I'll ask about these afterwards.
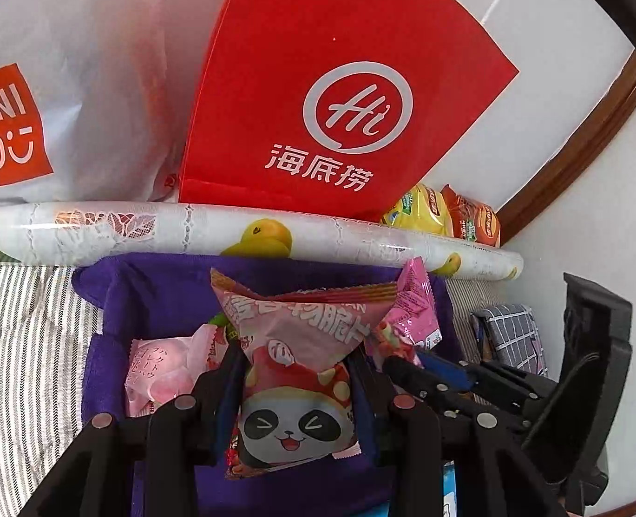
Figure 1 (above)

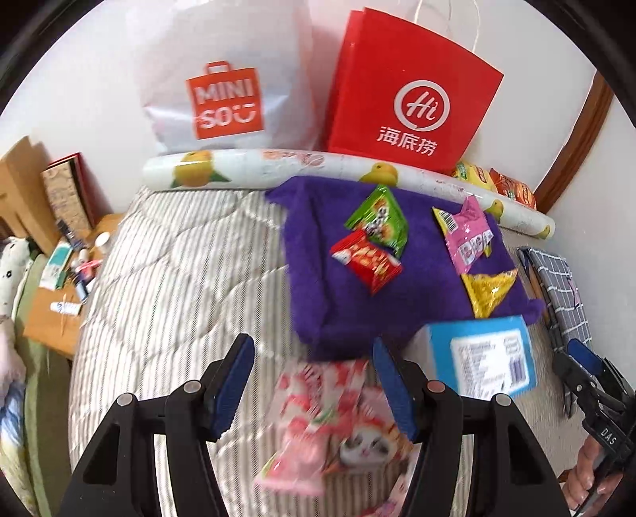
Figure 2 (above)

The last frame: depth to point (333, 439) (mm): 150
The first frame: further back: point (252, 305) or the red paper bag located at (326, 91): red paper bag located at (326, 91)
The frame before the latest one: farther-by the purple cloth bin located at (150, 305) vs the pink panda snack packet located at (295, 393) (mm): 94
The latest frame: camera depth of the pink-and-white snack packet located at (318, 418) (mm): 156
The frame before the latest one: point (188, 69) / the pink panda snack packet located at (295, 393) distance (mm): 285
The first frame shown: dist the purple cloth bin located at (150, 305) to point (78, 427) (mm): 109
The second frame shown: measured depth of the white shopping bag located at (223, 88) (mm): 206
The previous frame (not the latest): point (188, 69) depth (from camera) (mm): 211
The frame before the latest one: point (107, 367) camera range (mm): 123
